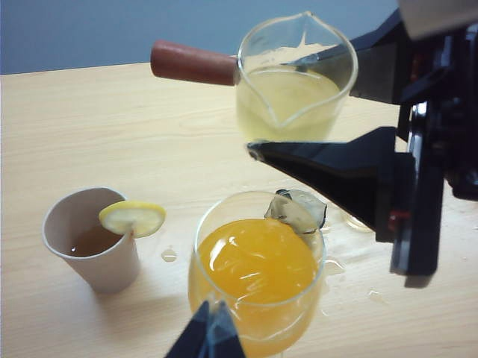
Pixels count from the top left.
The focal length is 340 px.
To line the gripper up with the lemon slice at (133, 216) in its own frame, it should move 0.087 meters left and 0.087 meters down.
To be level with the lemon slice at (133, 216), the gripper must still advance 0.170 meters.
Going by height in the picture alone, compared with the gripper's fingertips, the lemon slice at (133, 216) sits higher.
